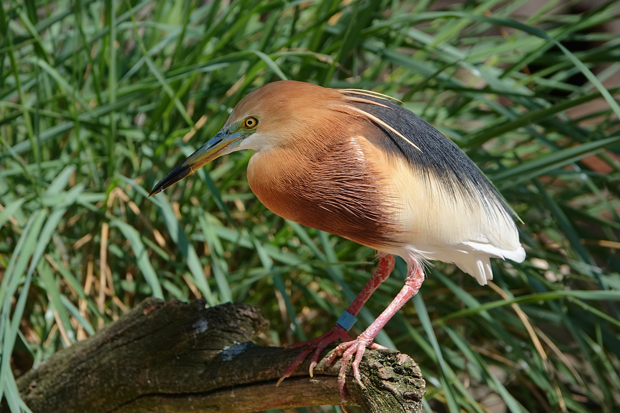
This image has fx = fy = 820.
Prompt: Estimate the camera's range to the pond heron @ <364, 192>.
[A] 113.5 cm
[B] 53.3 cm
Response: [B] 53.3 cm

